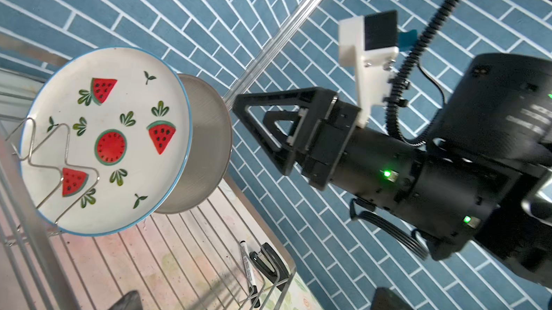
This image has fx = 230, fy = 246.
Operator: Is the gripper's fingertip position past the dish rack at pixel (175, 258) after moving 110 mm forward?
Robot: nope
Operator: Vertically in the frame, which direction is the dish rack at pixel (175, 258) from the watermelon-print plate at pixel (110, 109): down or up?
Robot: down
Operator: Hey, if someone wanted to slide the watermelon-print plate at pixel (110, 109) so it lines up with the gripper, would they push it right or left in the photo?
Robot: right
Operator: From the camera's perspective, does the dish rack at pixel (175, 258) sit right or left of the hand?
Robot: left
